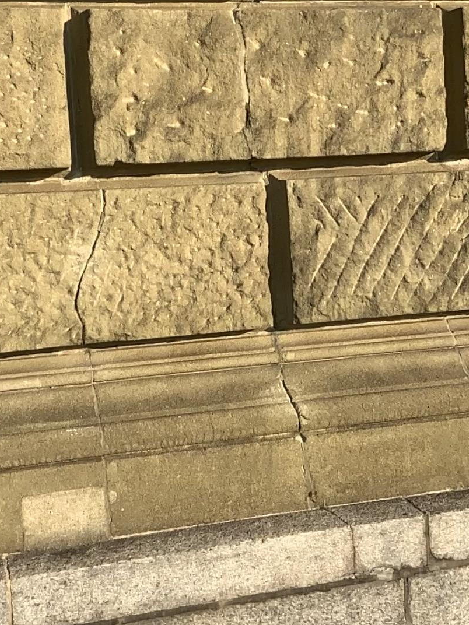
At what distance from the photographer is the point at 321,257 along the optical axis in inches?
112

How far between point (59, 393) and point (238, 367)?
53 centimetres

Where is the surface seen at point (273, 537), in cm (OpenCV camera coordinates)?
(11, 61, 258)

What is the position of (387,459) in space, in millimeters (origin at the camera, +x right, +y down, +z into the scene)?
(454, 435, 2814)

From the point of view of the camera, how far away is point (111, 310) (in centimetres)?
265

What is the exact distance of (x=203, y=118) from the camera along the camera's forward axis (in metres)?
2.66

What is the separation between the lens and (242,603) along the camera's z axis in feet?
8.45

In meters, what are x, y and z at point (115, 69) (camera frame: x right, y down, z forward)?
(-0.33, -0.68, 2.57)

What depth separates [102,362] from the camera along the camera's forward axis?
8.79 ft

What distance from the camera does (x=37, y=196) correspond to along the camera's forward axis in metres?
2.54

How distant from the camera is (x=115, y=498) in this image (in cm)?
259

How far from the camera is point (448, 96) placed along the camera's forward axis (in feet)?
9.38

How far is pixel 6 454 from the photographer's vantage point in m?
2.51

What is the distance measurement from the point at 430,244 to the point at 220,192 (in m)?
0.70
